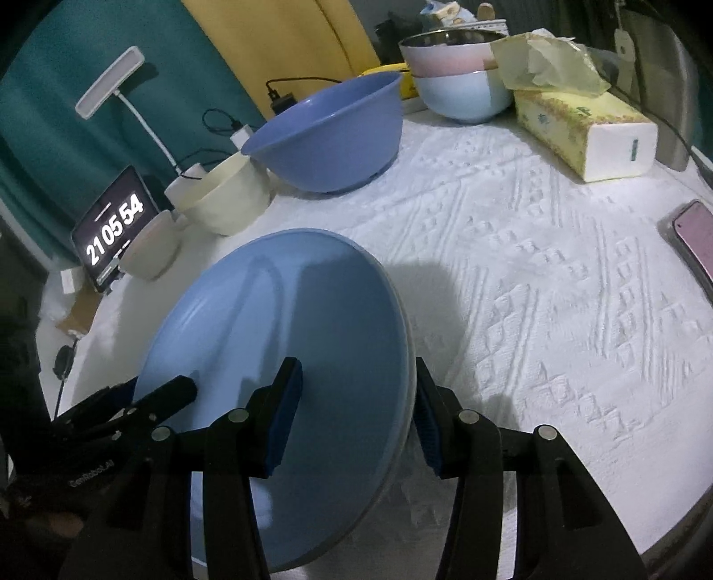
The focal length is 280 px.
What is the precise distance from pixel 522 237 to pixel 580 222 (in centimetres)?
4.6

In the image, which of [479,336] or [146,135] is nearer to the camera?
[479,336]

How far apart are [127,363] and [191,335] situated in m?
0.178

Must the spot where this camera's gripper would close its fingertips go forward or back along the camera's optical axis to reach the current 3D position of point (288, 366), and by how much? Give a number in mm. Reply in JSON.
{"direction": "back", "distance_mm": 21}

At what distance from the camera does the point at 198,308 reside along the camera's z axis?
18.3cm

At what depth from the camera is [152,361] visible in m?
0.162

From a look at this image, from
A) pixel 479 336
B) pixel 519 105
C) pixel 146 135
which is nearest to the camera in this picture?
pixel 479 336

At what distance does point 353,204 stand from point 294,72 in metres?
0.307

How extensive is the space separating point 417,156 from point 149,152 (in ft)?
1.706

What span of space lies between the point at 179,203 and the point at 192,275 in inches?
3.64

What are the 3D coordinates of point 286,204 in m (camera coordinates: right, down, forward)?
(-0.073, -0.097, 0.287)

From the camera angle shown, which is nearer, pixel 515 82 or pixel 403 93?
pixel 515 82

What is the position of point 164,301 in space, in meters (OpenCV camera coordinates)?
(-0.235, 0.012, 0.284)

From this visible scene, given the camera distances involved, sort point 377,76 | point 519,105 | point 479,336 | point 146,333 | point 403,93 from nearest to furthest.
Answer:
point 479,336, point 519,105, point 377,76, point 146,333, point 403,93

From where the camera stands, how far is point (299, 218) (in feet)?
0.830

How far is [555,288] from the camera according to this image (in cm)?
11.3

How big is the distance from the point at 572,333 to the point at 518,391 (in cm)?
3.9

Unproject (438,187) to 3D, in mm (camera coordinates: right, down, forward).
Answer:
(67, -82, 198)

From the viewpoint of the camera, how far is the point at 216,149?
42.0 cm

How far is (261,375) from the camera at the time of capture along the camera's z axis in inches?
5.61

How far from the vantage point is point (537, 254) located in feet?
0.421

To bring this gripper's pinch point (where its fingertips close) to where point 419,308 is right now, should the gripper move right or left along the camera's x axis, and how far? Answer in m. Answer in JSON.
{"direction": "right", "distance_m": 0.034}

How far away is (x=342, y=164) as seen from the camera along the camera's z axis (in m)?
0.200

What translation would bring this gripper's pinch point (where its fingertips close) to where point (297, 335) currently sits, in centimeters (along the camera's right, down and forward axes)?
(-3.1, -1.3, 1.4)

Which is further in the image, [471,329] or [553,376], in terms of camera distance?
[471,329]

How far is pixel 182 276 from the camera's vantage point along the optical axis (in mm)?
300

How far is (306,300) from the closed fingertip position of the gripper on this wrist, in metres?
0.046
